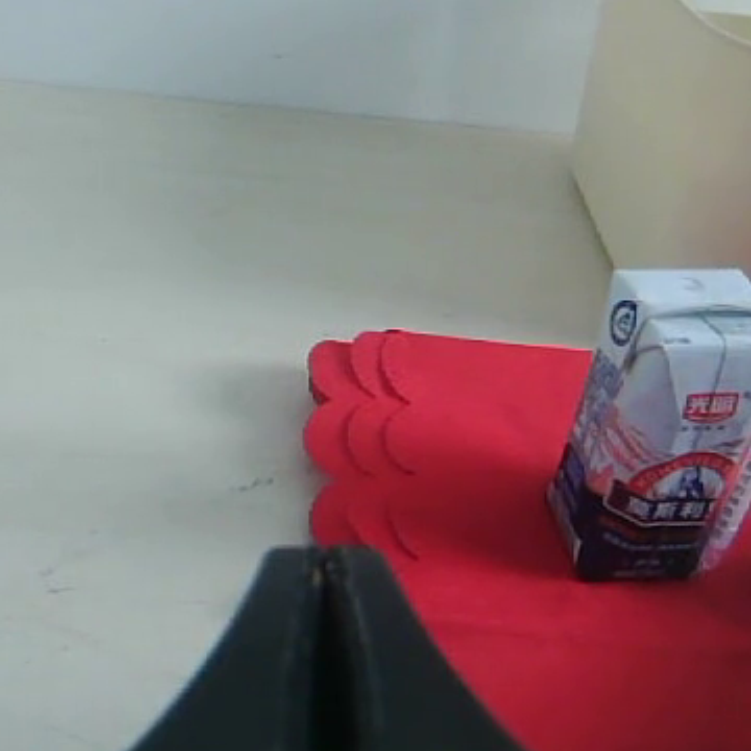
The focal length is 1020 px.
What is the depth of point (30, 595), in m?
0.338
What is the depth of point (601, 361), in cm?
33.2
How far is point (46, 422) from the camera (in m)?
0.407
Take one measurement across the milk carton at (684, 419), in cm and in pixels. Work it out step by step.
Real size ≈ 10.7 cm
Endpoints: (636, 579), (730, 269)
Size in pixels = √((730 - 636)² + (579 - 269)²) = 324 px
